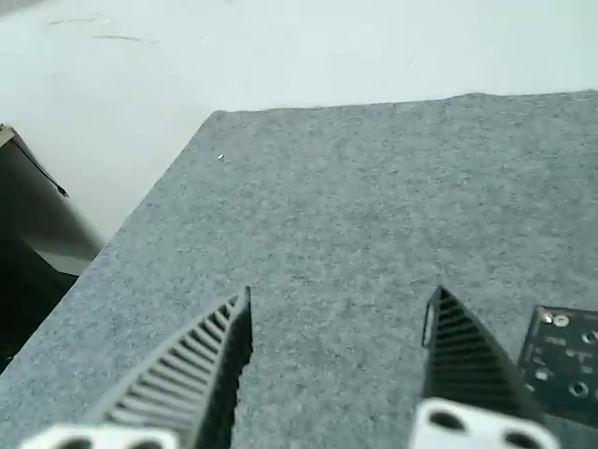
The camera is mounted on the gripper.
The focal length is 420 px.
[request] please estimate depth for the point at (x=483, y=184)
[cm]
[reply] 37.7cm
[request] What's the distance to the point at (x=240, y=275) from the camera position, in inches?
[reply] 15.4in
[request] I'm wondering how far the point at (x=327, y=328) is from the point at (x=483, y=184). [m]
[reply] 0.191m
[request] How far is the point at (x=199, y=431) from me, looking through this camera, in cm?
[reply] 7.5cm
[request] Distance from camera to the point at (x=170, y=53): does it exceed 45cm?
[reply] yep
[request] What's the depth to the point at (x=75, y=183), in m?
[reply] 0.965m
